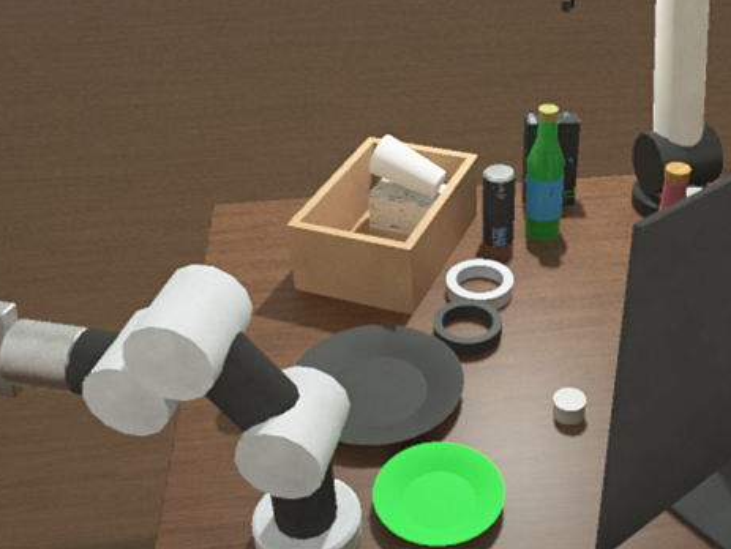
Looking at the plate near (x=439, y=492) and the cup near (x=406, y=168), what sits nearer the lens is the plate.
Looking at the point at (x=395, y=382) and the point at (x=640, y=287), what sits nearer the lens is the point at (x=640, y=287).
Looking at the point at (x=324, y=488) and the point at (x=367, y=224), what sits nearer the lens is the point at (x=324, y=488).
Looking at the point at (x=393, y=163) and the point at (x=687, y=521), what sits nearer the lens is the point at (x=687, y=521).
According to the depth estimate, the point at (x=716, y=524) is 103.9 cm from the camera.
